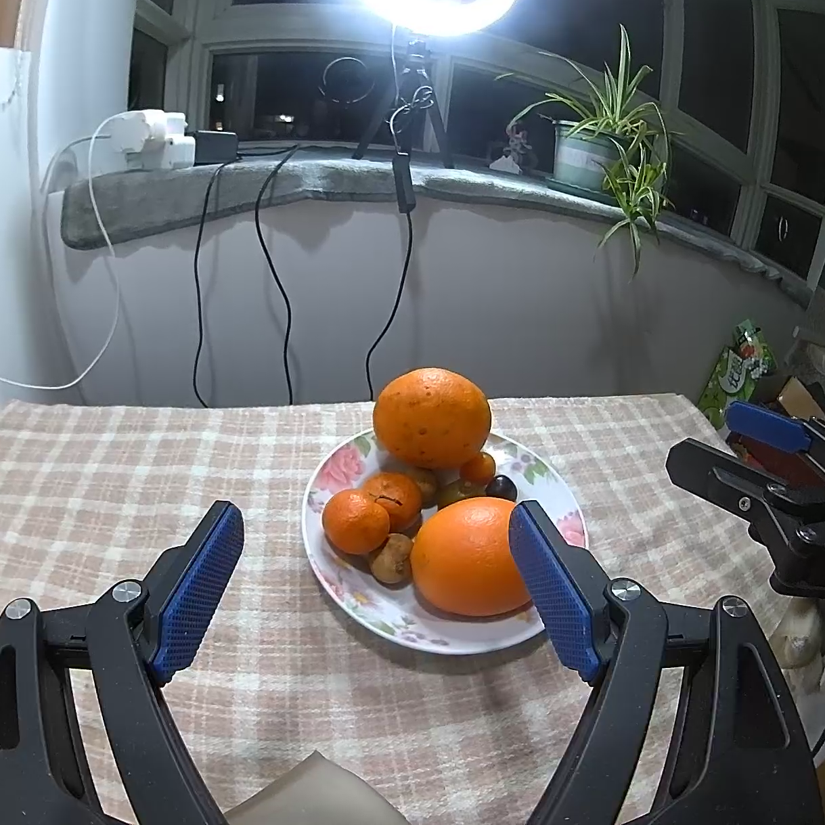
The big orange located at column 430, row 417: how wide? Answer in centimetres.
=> ~7.1cm.
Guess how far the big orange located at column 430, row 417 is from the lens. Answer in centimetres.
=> ~23.5cm.
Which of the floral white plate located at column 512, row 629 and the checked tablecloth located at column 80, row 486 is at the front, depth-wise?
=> The floral white plate.
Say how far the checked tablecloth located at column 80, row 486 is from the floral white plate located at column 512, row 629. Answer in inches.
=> ~12.0in.
